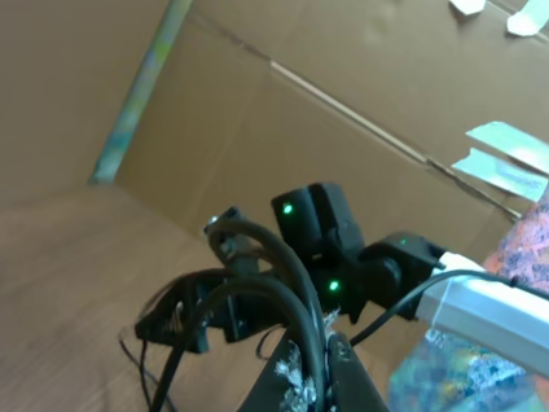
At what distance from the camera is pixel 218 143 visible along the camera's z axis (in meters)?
0.953

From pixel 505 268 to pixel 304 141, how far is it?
49.9 cm

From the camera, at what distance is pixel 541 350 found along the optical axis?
30.6 centimetres

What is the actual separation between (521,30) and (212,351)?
2.603 feet

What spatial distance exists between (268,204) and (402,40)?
436mm

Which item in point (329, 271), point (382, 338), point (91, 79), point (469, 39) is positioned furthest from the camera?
point (382, 338)

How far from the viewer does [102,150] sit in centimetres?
98.4

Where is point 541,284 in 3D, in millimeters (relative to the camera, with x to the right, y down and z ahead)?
(556, 163, 816)

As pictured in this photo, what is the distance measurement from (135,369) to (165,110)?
56.7 cm

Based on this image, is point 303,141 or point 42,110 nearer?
point 42,110

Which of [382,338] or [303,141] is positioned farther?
[382,338]

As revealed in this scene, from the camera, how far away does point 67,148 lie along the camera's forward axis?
0.871 meters

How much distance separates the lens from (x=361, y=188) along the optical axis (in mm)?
867

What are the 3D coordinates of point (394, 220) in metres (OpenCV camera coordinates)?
(0.252, 0.031, 0.860)

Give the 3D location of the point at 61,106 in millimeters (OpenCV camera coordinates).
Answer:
(-374, -176, 788)

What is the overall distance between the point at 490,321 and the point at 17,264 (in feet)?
2.278

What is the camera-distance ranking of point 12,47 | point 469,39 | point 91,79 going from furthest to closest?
point 91,79 > point 469,39 > point 12,47

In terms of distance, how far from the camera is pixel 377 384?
940 millimetres

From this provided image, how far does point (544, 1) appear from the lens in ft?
2.270

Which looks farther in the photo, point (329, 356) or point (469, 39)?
point (469, 39)

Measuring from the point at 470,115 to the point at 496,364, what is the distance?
54.7cm

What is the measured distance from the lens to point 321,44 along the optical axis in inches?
32.63

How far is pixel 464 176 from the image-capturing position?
2.615ft
